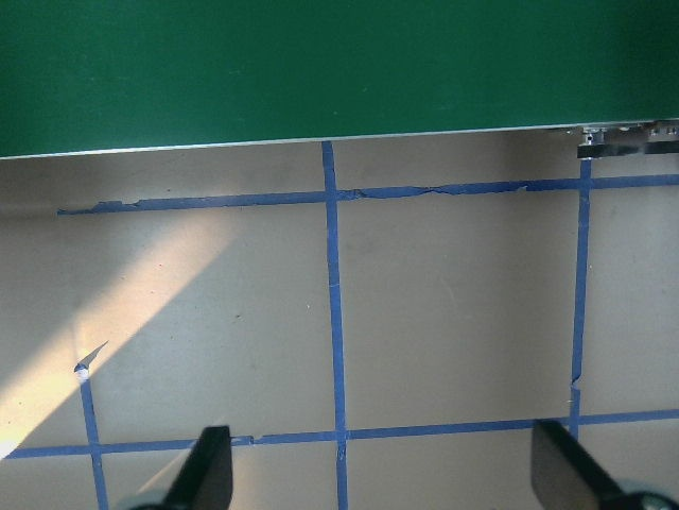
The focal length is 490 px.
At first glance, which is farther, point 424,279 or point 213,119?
point 424,279

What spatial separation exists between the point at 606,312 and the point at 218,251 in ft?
1.24

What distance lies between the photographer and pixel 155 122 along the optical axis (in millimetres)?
366

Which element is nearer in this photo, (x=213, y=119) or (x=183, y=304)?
(x=213, y=119)

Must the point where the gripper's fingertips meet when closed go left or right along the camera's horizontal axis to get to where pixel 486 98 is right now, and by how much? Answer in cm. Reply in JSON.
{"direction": "right", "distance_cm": 9.6}

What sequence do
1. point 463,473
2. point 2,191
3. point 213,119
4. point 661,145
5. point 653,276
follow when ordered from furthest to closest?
point 463,473
point 653,276
point 2,191
point 661,145
point 213,119

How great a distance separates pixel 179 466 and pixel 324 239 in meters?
0.27

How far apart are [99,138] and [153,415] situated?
27.0 cm

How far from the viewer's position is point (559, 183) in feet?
1.49

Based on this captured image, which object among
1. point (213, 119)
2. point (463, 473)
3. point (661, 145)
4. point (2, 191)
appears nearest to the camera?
point (213, 119)

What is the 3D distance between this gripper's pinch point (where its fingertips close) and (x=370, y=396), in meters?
0.34

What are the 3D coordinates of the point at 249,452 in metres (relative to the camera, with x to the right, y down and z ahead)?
(-0.092, 0.197, 0.494)

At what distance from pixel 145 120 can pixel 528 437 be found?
45.9 centimetres

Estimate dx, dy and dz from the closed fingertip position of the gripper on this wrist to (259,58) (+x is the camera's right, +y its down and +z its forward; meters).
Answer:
(-0.072, -0.201, 0.200)

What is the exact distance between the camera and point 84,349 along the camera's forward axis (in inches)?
18.47

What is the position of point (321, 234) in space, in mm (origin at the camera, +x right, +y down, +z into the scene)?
(-18, -19, 457)

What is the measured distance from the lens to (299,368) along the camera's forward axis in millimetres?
480

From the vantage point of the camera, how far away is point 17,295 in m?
0.46

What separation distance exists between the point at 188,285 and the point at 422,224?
22.6cm

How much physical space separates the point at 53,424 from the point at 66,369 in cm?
6.0

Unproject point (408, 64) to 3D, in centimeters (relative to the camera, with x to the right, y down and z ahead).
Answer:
(4.9, -14.0, 36.3)

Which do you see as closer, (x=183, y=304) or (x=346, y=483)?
(x=183, y=304)

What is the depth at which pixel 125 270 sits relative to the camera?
457 millimetres

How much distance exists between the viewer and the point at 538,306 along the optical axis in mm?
476

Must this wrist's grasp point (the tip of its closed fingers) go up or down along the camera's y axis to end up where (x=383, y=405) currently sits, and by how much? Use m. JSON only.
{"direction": "down", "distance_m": 0.091}

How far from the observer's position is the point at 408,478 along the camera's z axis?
1.652 feet

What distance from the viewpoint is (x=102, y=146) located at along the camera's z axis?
368 mm
